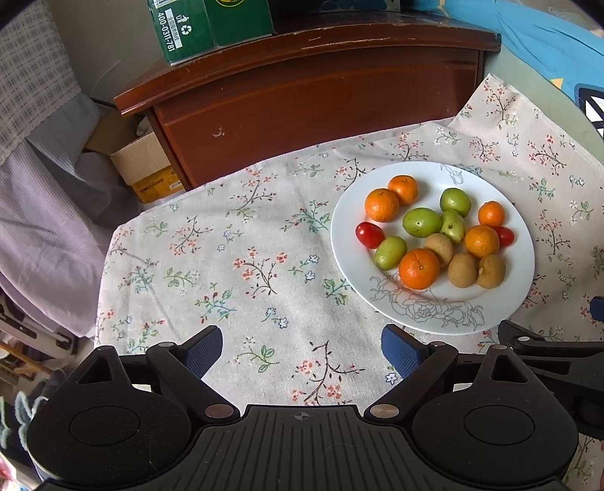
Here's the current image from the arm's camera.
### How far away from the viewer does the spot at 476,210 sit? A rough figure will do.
26 cm

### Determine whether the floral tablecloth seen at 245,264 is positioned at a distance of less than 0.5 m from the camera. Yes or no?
yes

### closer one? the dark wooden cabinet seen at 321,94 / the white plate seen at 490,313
the white plate

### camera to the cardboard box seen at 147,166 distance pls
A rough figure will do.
42 cm

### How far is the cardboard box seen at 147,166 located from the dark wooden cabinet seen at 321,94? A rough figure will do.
32 cm

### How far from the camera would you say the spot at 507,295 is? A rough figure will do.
19 cm

